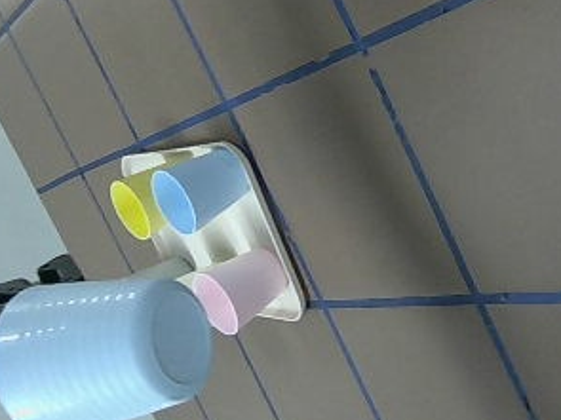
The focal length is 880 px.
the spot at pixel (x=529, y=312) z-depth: 71cm.
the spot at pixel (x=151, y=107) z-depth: 106cm.
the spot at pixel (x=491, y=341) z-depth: 77cm.
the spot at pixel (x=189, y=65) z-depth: 94cm.
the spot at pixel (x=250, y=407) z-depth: 124cm.
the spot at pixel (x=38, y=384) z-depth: 45cm.
